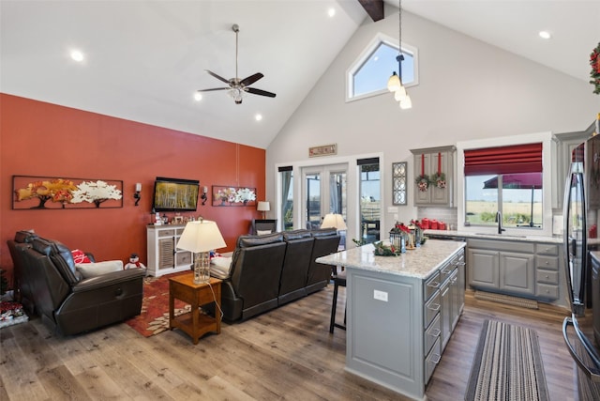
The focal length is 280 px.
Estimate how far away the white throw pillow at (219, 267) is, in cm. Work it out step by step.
Opposite edges: (220, 256), (220, 279)
True span ~ 29.3 cm
Span in pixels = 279 - 256 = 23 px
Depth = focal length * true span / span in pixels = 280 * 29.3 / 23 = 356.7 cm
